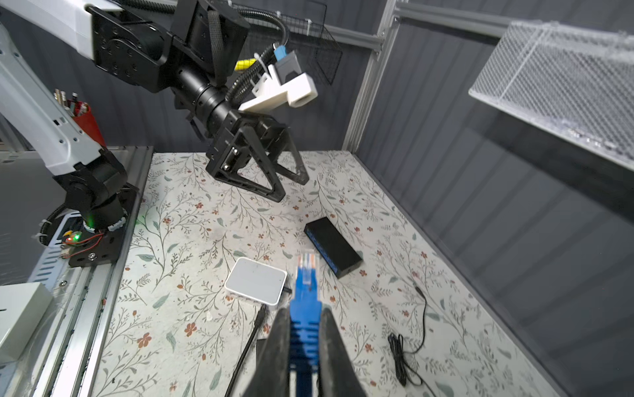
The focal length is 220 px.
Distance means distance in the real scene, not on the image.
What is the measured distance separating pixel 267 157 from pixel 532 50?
428mm

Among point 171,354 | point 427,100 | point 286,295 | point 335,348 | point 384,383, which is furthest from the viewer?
point 427,100

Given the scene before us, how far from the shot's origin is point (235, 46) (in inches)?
10.25

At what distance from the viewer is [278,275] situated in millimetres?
441

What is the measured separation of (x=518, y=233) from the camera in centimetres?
46.5

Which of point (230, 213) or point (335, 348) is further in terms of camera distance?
point (230, 213)

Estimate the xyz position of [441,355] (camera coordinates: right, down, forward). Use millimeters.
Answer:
(249, 278, 406)

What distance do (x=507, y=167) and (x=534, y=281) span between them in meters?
0.221

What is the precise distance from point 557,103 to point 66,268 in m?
0.826

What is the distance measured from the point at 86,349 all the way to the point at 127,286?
0.091 metres

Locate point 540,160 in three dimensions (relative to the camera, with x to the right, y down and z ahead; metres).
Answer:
(0.451, -0.058, 0.426)

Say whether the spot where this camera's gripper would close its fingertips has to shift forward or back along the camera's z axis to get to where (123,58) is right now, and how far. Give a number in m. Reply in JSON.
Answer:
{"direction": "forward", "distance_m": 0.162}

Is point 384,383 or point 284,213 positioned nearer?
point 384,383

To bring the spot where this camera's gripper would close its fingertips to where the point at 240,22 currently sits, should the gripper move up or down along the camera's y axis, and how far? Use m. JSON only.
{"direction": "up", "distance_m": 0.231}

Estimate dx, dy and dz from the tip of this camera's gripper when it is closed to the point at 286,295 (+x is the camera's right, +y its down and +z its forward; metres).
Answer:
(-0.036, 0.138, 0.344)

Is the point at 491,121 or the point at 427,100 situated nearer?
the point at 491,121

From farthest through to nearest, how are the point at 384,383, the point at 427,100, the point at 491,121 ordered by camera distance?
the point at 427,100 > the point at 491,121 > the point at 384,383

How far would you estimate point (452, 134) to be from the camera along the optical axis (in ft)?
1.900

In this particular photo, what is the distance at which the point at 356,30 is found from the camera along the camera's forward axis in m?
0.709

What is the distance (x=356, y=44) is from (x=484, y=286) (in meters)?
0.732

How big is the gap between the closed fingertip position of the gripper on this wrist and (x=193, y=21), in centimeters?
30.2

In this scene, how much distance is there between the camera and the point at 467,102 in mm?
540

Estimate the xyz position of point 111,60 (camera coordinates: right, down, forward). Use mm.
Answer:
(-227, -146, 261)

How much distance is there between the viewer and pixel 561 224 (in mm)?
406

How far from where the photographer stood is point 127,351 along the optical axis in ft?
1.074

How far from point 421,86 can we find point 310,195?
44.3 centimetres

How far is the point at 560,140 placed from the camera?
0.400 m
